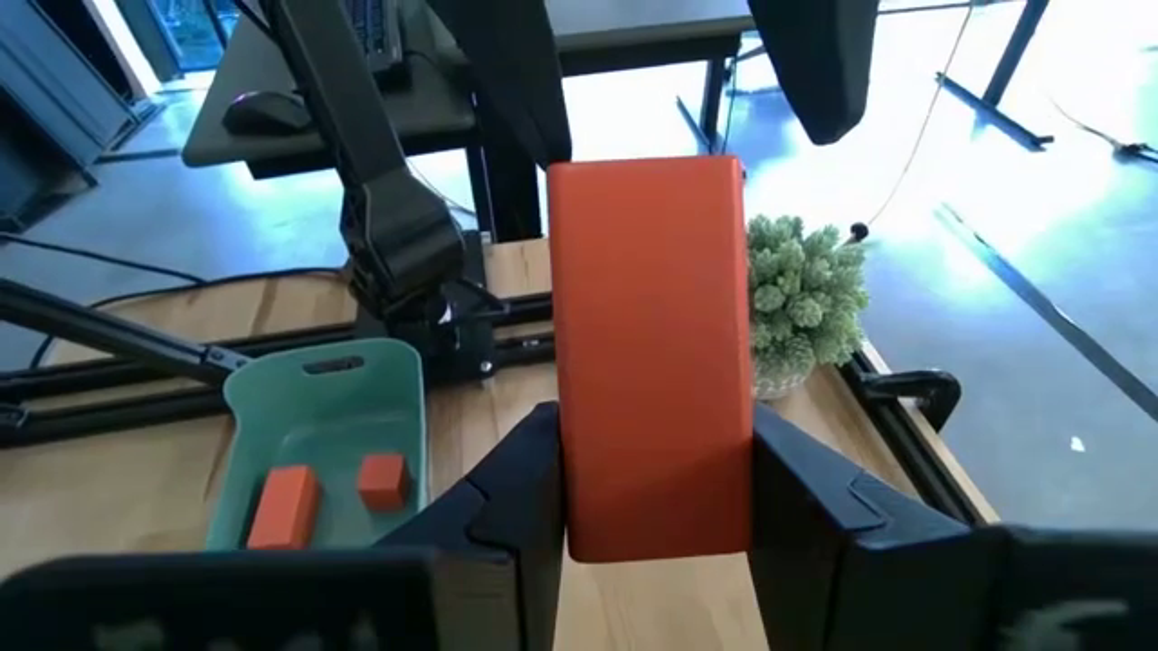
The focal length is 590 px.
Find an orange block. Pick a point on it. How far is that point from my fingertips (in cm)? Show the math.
Where the fingertips would meet: at (647, 427), depth ≈ 10.9 cm
Orange block: at (292, 494), depth ≈ 41.3 cm
Forward = object depth - fingertip depth = 41.3 - 10.9 = 30.4 cm
Right of the fingertips ≈ -22.2 cm
Down from the fingertips ≈ 10.0 cm
Total distance = √(forward² + right² + down²) = √(30.4² + (-22.2)² + 10.0²) = 38.9 cm
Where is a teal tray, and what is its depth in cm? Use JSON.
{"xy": [322, 400], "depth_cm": 47.7}
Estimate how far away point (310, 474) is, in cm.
43.0
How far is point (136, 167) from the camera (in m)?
2.522
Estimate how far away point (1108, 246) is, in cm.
203.6
